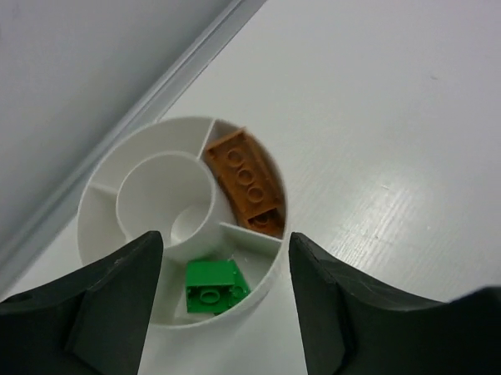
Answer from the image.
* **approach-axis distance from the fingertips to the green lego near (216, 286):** 0.3 inches.
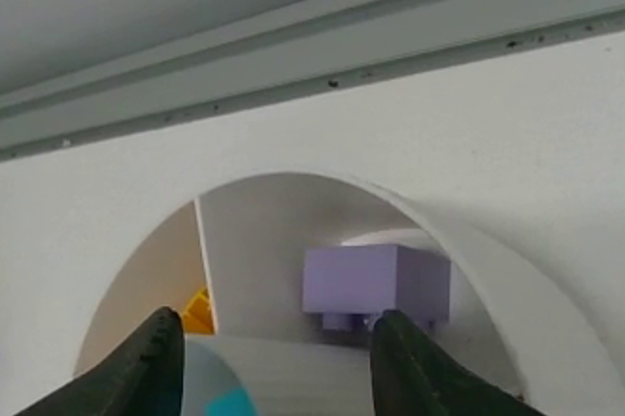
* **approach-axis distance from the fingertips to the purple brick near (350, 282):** 1.4 inches.
